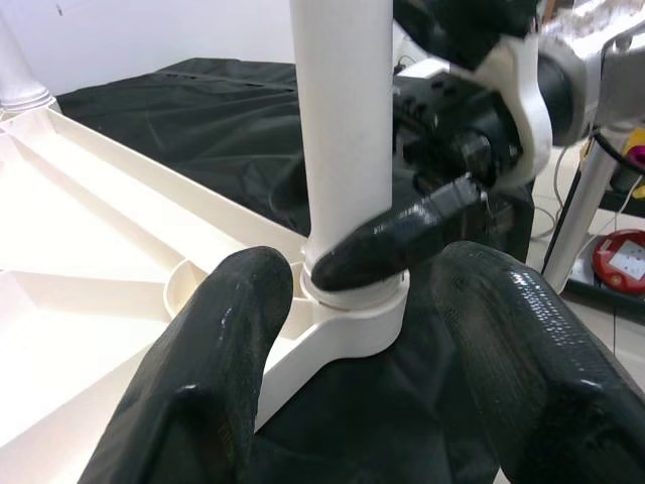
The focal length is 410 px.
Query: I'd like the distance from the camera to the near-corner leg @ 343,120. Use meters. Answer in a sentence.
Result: The z-distance from the camera to the near-corner leg @ 343,120 is 0.14 meters.
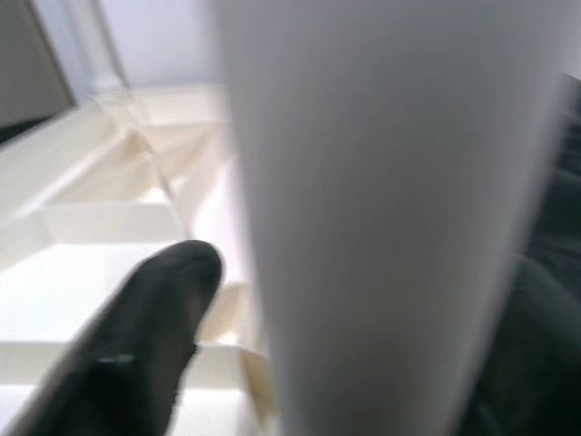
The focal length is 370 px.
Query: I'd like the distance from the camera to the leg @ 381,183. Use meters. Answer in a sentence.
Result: The z-distance from the camera to the leg @ 381,183 is 0.05 meters.
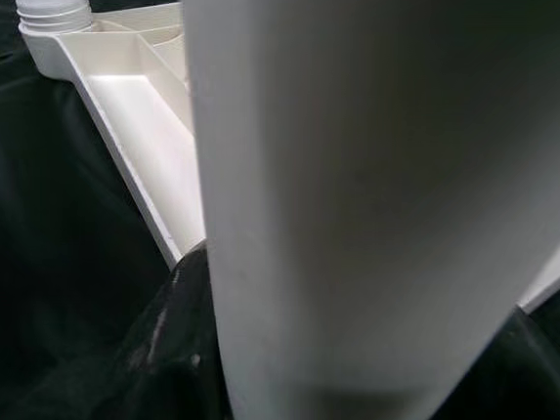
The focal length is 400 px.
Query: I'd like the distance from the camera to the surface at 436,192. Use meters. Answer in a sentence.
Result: The z-distance from the camera to the surface at 436,192 is 0.05 meters.
